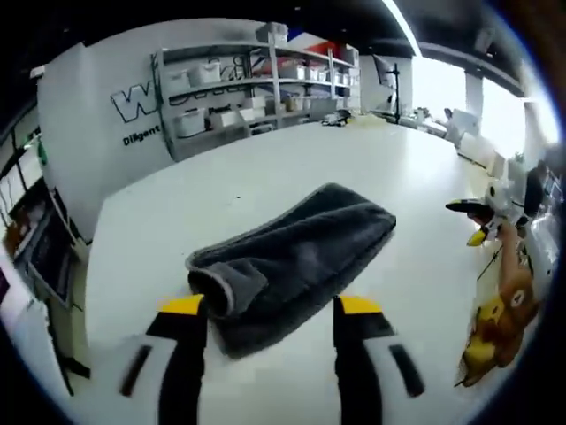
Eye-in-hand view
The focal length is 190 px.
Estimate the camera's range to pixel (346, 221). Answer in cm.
~31.0 cm
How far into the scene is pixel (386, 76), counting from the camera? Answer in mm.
~1388 mm
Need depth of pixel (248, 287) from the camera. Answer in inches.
~8.3 in
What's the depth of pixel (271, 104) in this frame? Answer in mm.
~2559 mm
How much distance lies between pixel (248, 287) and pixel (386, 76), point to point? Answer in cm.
~233.4 cm
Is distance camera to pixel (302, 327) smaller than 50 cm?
Yep
